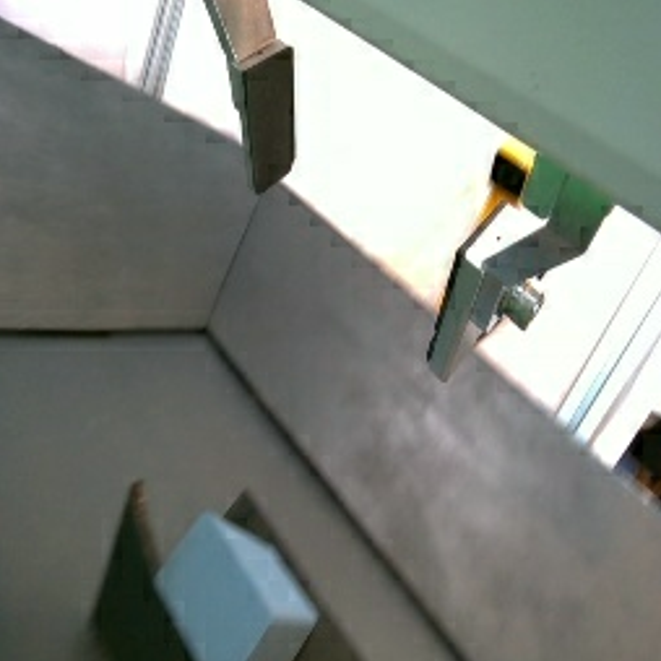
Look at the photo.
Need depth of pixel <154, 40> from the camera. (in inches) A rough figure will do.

about 34 in

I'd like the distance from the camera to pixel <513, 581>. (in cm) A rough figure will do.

about 36 cm

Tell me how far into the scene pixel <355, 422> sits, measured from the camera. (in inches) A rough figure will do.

about 17 in

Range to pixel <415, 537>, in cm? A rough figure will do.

about 38 cm

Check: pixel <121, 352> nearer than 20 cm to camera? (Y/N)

N

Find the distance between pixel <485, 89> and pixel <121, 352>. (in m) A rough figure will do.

about 0.40 m

